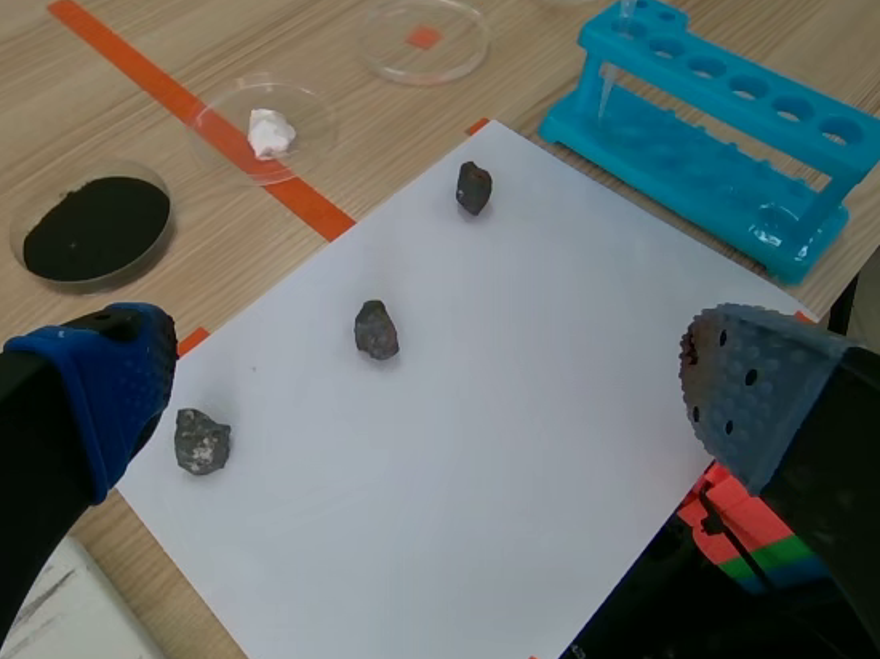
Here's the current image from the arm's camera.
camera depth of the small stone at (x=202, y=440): 26.7 cm
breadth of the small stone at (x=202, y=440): 2.3 cm
